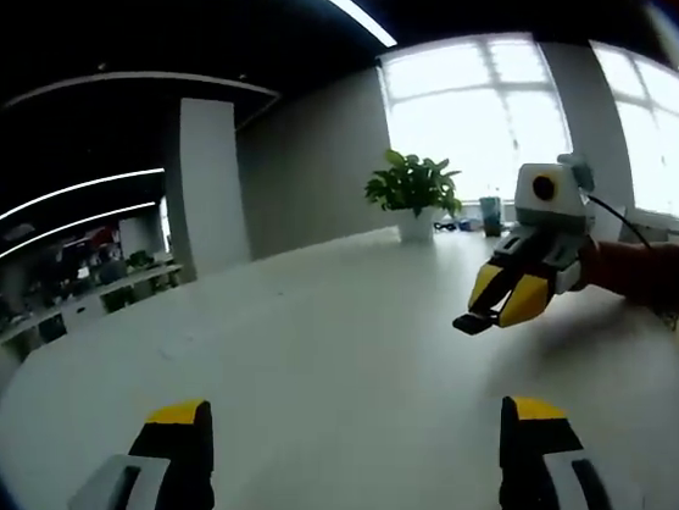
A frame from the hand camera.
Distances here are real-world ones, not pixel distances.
straight-line distance the spot at pixel (129, 319) to the spot at pixel (382, 370) - 59.0 cm.
the spot at pixel (528, 216) distance from the spot at pixel (279, 439) - 29.2 cm.
farther from viewpoint the spot at pixel (528, 216) vs the spot at pixel (279, 248) - The spot at pixel (279, 248).
depth of the spot at pixel (207, 387) - 19.6 cm.
range to the spot at pixel (279, 439) - 13.3 cm.
spatial distance the spot at pixel (456, 172) to the spot at pixel (207, 387) - 94.6 cm.
depth of the spot at pixel (382, 370) - 20.0 cm.
